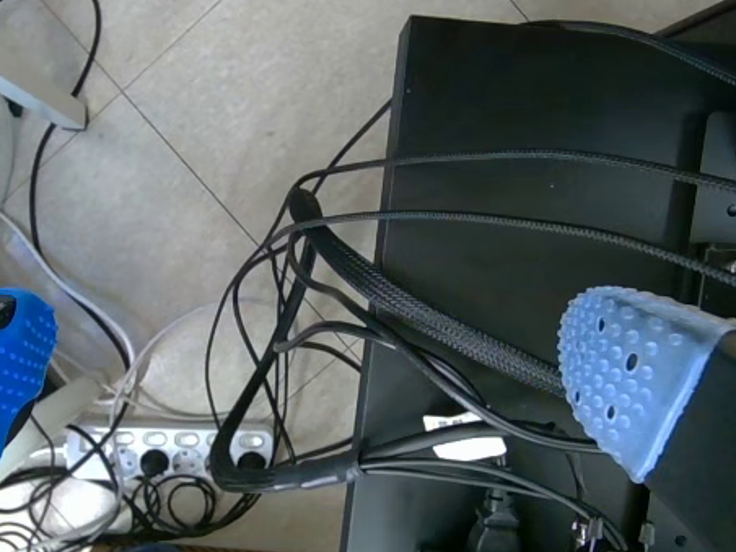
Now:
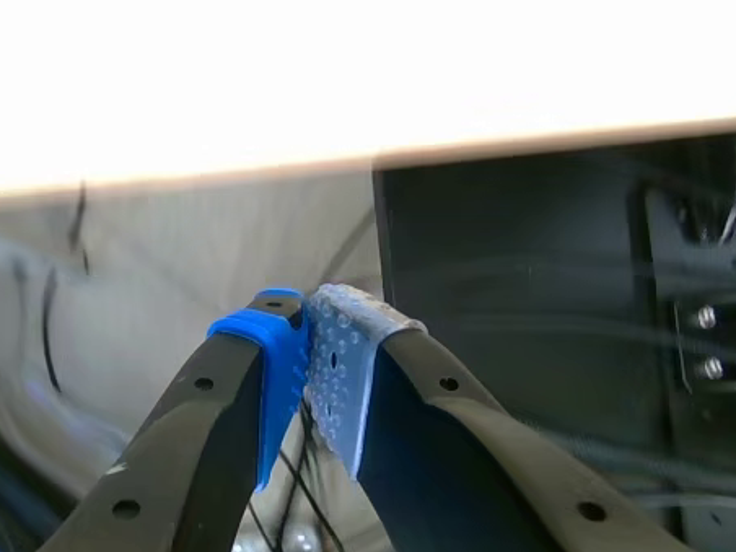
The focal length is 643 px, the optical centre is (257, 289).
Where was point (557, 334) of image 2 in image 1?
[566, 259]
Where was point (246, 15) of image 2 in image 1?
out of view
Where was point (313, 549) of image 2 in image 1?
[265, 452]
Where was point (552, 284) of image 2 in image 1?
[574, 201]
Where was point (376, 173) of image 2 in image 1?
[403, 34]
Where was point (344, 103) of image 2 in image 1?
out of view
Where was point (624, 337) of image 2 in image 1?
[640, 277]
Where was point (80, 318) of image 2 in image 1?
[70, 176]
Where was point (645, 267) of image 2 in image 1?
[685, 202]
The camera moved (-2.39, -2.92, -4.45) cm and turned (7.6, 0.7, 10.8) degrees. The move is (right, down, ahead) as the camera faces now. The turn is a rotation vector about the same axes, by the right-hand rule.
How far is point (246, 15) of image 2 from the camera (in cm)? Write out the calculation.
In image 1: out of view, so can't triangulate
Depth ~ 17.5 cm
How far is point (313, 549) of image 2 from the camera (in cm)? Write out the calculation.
In image 1: (265, 452)
Lens distortion: small
Corrected for the turn = (265, 452) rotated by (-7.6, -0.7, -10.8) degrees = (297, 542)
Disparity in x = 297 - 313 = -16 px
Pixels from centre = 297 - 257 = 40 px
Depth = (focal length * move right - pixels from centre * move ahead) / disparity = (643 * (-2.39) - 40 * (-4.45)) / (-16) = (-1536.77 - (-178)) / (-16) = -1358.77 / (-16) = 84.9 cm
